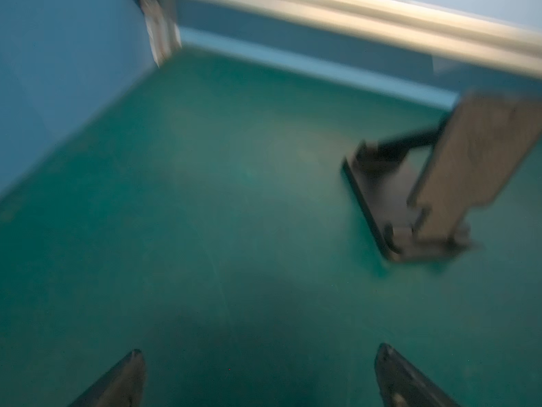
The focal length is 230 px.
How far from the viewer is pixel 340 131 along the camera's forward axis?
298 mm

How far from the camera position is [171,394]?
0.11 m

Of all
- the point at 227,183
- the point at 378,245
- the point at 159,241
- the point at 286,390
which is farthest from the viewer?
the point at 227,183

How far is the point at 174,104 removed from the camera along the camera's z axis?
0.28 m

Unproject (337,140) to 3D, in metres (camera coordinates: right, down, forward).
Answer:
(0.078, -0.067, 0.284)

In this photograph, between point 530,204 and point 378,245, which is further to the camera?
point 530,204

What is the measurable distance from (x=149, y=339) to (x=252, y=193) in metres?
0.13

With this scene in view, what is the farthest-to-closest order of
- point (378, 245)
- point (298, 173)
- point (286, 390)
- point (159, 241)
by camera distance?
point (298, 173) > point (378, 245) > point (159, 241) > point (286, 390)

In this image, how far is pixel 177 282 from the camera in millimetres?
150

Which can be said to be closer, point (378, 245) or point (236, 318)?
point (236, 318)

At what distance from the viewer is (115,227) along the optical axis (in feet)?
0.56

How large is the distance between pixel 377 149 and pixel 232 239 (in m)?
0.16

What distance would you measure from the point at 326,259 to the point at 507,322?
0.14m

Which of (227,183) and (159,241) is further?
(227,183)

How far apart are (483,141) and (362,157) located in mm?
102

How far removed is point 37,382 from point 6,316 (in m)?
0.04

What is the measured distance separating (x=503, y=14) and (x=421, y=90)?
0.10m

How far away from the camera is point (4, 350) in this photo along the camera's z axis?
11.2cm

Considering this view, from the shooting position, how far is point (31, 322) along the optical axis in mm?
123

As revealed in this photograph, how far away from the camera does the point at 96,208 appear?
0.18m

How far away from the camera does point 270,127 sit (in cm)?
28.2

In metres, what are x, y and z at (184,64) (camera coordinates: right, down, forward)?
(-0.129, -0.190, 0.350)

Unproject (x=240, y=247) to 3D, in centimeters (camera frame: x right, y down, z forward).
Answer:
(-2.4, 3.2, 17.5)
